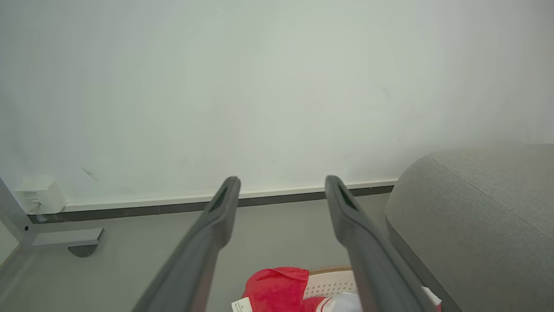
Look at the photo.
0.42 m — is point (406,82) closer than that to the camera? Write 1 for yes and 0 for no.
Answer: 0
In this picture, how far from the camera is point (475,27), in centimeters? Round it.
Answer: approximately 61 cm
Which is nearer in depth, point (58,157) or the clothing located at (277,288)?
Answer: the clothing located at (277,288)
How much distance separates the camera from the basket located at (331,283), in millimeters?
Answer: approximately 457 mm
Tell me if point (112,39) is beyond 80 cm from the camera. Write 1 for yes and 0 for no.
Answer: 0
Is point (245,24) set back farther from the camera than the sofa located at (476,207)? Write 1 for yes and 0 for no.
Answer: 1
